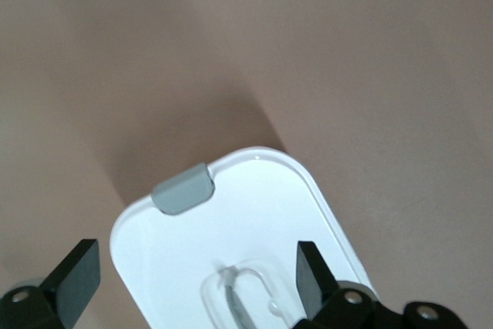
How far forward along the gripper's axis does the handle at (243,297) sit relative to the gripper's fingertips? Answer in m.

0.180

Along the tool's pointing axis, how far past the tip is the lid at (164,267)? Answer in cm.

18.4

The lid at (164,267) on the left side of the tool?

Yes.

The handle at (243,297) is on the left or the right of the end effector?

right

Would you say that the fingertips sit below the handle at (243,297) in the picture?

No.

